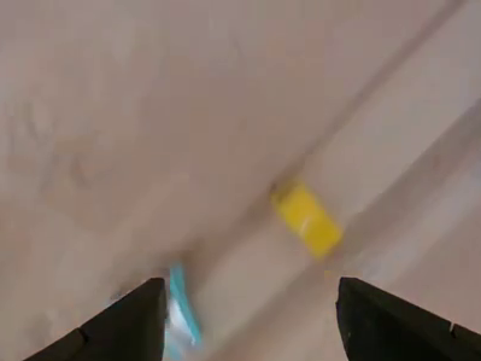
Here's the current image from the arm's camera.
is the small silver-and-teal staple remover at <176, 310> left of the jaws
(Y/N)
Answer:
Y
If the end effector travels 60 mm straight along where it's pointed, does it stop short of the small silver-and-teal staple remover at <176, 310>? (Y/N)
Answer:
Y
The small silver-and-teal staple remover at <176, 310> - up or down from the gripper axis in the wrist image?
Answer:
down
